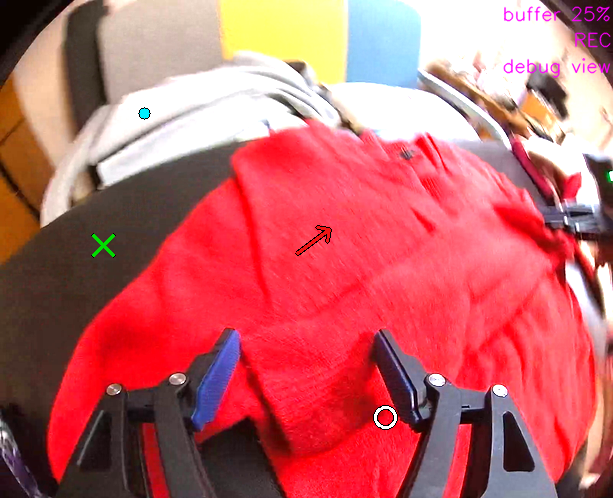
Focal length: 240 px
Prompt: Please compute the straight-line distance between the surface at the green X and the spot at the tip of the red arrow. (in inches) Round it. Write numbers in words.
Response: eight inches

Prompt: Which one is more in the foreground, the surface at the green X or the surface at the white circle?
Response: the surface at the white circle

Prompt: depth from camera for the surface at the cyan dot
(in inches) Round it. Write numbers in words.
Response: thirteen inches

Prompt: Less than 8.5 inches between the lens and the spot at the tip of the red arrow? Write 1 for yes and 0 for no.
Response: 1

